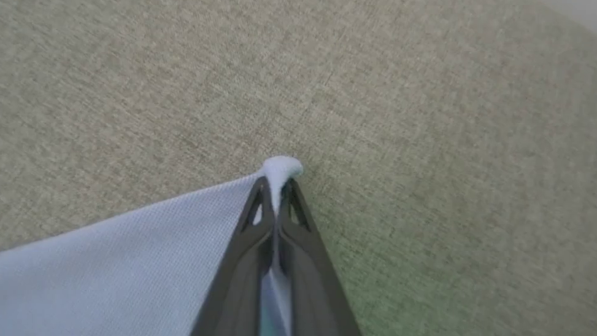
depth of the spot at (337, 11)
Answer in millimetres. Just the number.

145

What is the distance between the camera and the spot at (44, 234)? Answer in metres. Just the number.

0.109

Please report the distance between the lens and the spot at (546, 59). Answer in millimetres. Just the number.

154

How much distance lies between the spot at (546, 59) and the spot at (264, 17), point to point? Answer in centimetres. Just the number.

14.3

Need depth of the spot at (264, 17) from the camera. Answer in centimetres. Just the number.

13.9

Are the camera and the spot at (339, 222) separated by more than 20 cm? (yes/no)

no

